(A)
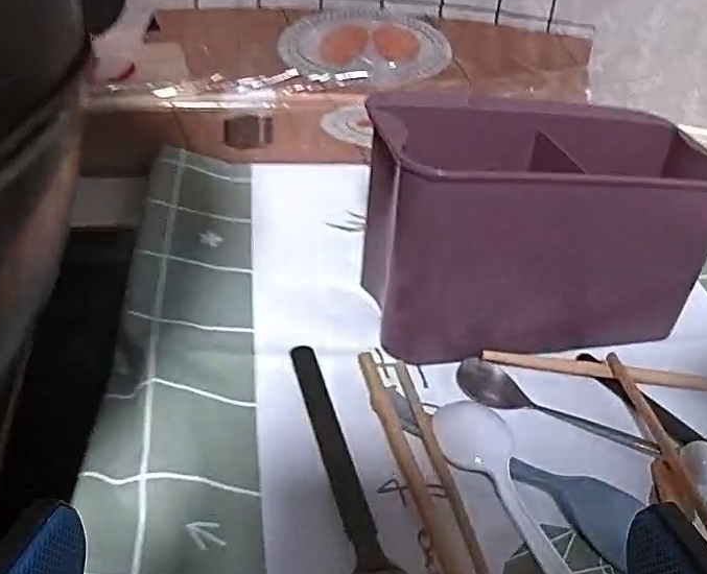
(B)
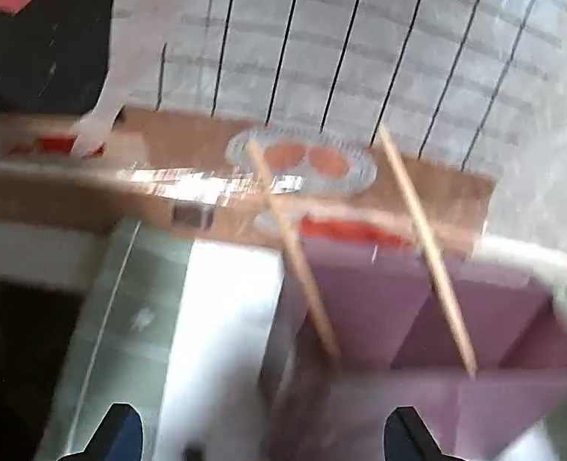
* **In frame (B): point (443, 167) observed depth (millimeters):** 356
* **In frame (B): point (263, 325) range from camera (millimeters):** 330
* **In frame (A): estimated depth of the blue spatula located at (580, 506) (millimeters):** 255
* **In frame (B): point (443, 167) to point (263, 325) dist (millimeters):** 190
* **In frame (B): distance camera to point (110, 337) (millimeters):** 280
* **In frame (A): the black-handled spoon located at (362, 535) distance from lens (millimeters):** 234
